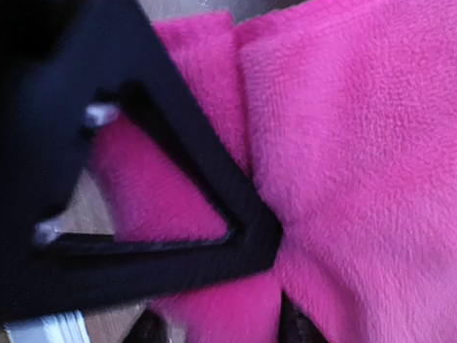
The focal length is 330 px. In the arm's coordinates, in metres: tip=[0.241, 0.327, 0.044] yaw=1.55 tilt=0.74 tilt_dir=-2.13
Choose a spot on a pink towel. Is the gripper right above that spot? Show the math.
Pink towel: at (367, 102)
Going straight down, the gripper lands at: (223, 318)
Offset right in the image ≈ 0.037 m
Offset up in the image ≈ 0.065 m
Image right, in the arm's axes = (cos(yaw), sin(yaw)) = (cos(1.55), sin(1.55)) = (0.021, 1.000)
Image up, in the arm's axes = (-sin(yaw), cos(yaw)) = (-1.000, 0.021)
Move = offset right × image right + offset up × image up = 0.037 × (0.021, 1.000) + 0.065 × (-1.000, 0.021) = (-0.064, 0.038) m
Goal = tip + move = (0.241, 0.327) + (-0.064, 0.038) = (0.177, 0.365) m
Distance to move = √((-0.064)² + 0.038²) = 0.074 m
Lined up (within 0.02 m)? 0.074 ≥ 0.02, so no
